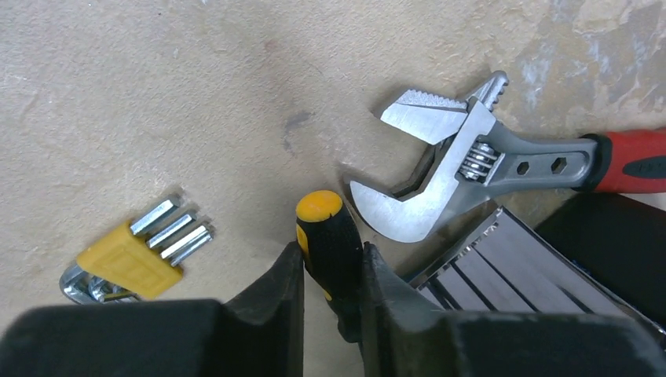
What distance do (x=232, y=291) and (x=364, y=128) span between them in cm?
9.5

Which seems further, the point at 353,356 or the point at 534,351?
the point at 353,356

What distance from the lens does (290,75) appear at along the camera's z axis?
0.12m

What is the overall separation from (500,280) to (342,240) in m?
0.08

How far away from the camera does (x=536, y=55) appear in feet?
0.48

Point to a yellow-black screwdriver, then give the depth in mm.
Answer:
(326, 228), 126 mm

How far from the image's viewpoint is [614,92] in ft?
0.54

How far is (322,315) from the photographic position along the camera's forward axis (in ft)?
0.58

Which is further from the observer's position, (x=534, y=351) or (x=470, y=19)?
(x=470, y=19)

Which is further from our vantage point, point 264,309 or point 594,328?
point 264,309

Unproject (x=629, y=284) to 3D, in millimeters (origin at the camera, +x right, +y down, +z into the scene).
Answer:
(120, 38, 139)

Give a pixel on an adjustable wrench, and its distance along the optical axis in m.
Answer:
[463,169], 0.147 m

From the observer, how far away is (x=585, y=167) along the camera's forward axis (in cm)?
16.6

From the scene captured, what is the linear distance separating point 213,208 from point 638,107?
215 mm

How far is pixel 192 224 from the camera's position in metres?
0.14

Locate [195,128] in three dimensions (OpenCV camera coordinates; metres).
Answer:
(-0.053, -0.024, 0.124)

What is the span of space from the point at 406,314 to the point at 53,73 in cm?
12.8

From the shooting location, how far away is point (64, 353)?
0.099 ft

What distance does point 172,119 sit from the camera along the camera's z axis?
0.397ft
